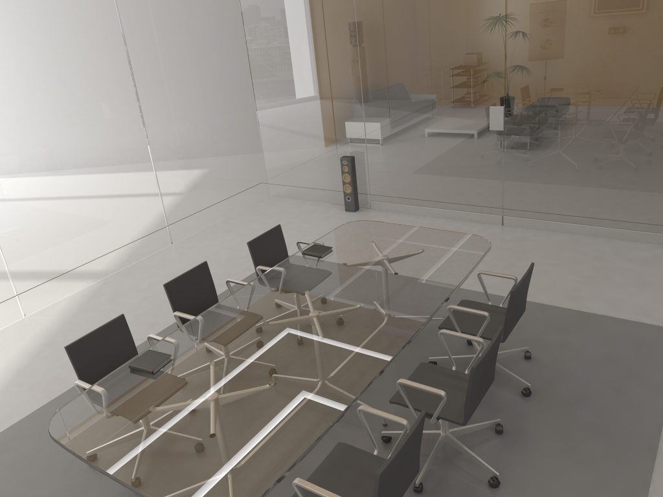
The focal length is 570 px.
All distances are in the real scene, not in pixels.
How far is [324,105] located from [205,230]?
2.17m

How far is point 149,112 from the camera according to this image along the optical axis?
252 inches

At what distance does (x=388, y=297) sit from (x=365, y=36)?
12.8ft

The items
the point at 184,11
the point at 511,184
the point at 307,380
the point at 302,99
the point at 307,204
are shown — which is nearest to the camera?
the point at 307,380

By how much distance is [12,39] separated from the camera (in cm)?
511

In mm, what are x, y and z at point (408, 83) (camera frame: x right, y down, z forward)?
(858, -1844, 6424)

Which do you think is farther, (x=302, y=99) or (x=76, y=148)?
(x=302, y=99)

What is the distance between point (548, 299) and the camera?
486 centimetres

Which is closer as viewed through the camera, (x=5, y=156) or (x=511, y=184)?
(x=5, y=156)

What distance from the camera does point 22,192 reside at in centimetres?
537

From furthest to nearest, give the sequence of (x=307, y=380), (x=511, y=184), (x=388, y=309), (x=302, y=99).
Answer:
(x=302, y=99)
(x=511, y=184)
(x=388, y=309)
(x=307, y=380)

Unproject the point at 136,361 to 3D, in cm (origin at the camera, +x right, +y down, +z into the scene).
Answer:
(-110, 64, 324)

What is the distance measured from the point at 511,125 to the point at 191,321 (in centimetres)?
399

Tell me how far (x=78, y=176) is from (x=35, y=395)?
93.7 inches

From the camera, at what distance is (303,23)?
689cm

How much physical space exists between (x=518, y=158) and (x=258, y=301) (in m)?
3.57

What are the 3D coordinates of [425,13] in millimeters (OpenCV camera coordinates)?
(986, -2458, 6013)

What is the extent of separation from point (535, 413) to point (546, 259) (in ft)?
7.60

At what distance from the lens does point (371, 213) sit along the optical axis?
23.7 feet

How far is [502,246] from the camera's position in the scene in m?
5.94

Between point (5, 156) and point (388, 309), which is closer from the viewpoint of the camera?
point (388, 309)

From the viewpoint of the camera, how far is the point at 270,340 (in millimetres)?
3361

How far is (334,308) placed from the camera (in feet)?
11.9
